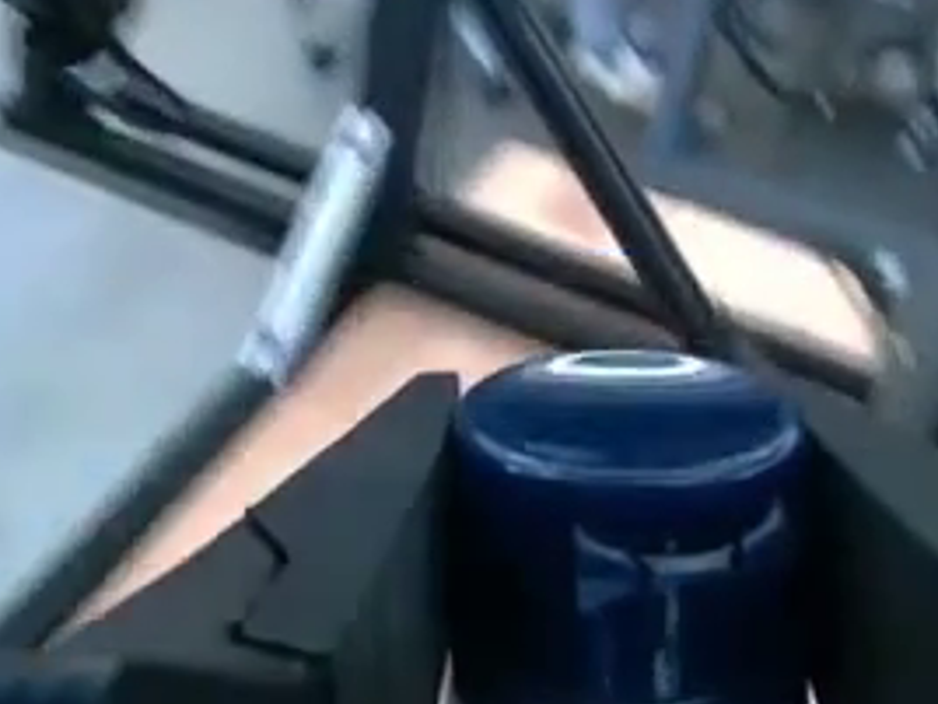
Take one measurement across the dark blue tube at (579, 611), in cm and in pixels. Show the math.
Physical size ~ 2.7 cm
Endpoints: (453, 611), (799, 611)
Size in pixels = 799 - 453 = 346 px
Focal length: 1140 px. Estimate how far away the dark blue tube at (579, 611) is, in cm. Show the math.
Depth = focal length * physical size / size in pixels = 1140 * 2.7 / 346 = 8.9 cm
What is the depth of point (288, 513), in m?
0.07
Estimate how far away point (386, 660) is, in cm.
7.2
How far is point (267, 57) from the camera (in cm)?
255.6
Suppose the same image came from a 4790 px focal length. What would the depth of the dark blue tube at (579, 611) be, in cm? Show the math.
Depth = focal length * physical size / size in pixels = 4790 * 2.7 / 346 = 37.4 cm
